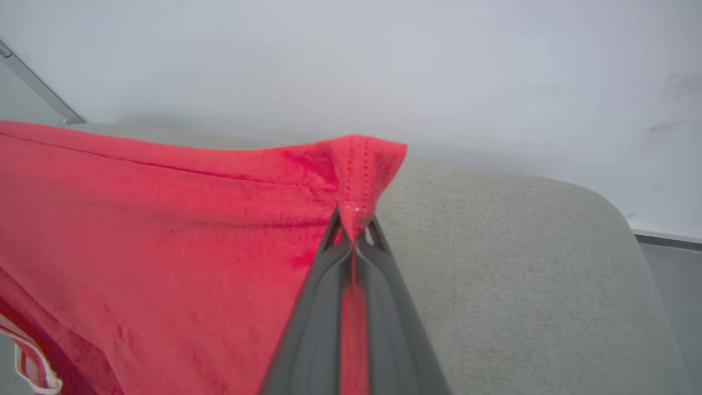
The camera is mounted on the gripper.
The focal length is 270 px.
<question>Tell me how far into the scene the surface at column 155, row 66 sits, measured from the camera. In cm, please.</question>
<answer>Around 54.5cm</answer>
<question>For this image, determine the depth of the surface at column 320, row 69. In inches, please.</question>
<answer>Around 18.6in</answer>
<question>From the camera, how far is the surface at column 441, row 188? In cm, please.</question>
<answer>Around 38.3cm</answer>
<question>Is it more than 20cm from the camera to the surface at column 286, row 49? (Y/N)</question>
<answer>Y</answer>
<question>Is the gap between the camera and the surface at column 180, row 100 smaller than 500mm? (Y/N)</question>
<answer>N</answer>
